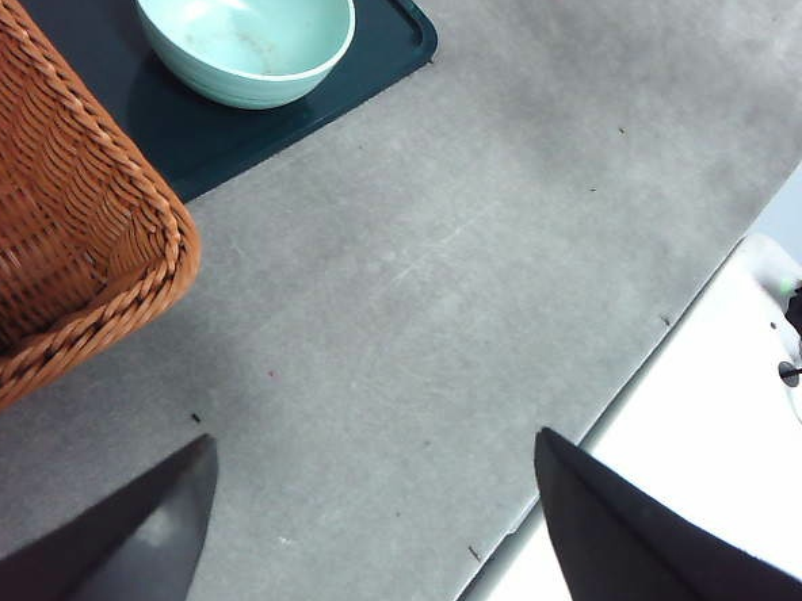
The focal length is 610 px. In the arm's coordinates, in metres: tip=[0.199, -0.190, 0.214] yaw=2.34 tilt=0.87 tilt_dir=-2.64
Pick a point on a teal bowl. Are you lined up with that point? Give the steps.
Teal bowl: pixel (252, 42)
Where the gripper would land if it went straight down: (260, 547)
Error right in the image ≈ -0.033 m
Error up in the image ≈ 0.294 m
Image right, in the arm's axes = (cos(yaw), sin(yaw)) = (cos(2.34), sin(2.34)) = (-0.696, 0.718)
Image up, in the arm's axes = (-sin(yaw), cos(yaw)) = (-0.718, -0.696)
Move = error right × image right + error up × image up = -0.033 × (-0.696, 0.718) + 0.294 × (-0.718, -0.696) = (-0.188, -0.228) m
Goal = tip + move = (0.199, -0.190) + (-0.188, -0.228) = (0.011, -0.418) m
Length of the move = √((-0.188)² + (-0.228)²) = 0.296 m
Lined up (within 0.02 m)? 0.296 ≥ 0.02, so no
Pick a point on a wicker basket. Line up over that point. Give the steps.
Wicker basket: pixel (84, 242)
Where the gripper would land if it went straight down: (260, 547)
Error right in the image ≈ -0.099 m
Error up in the image ≈ 0.131 m
Image right, in the arm's axes = (cos(yaw), sin(yaw)) = (cos(2.34), sin(2.34)) = (-0.696, 0.718)
Image up, in the arm's axes = (-sin(yaw), cos(yaw)) = (-0.718, -0.696)
Move = error right × image right + error up × image up = -0.099 × (-0.696, 0.718) + 0.131 × (-0.718, -0.696) = (-0.025, -0.162) m
Goal = tip + move = (0.199, -0.190) + (-0.025, -0.162) = (0.174, -0.352) m
Length of the move = √((-0.025)² + (-0.162)²) = 0.164 m
Lined up already (within 0.02 m)? 0.164 ≥ 0.02, so no
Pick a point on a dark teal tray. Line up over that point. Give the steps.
Dark teal tray: pixel (198, 141)
Where the gripper would land if it went straight down: (260, 547)
Error right in the image ≈ -0.056 m
Error up in the image ≈ 0.213 m
Image right, in the arm's axes = (cos(yaw), sin(yaw)) = (cos(2.34), sin(2.34)) = (-0.696, 0.718)
Image up, in the arm's axes = (-sin(yaw), cos(yaw)) = (-0.718, -0.696)
Move = error right × image right + error up × image up = -0.056 × (-0.696, 0.718) + 0.213 × (-0.718, -0.696) = (-0.114, -0.188) m
Goal = tip + move = (0.199, -0.190) + (-0.114, -0.188) = (0.085, -0.378) m
Length of the move = √((-0.114)² + (-0.188)²) = 0.220 m
Lined up already (within 0.02 m)? 0.220 ≥ 0.02, so no
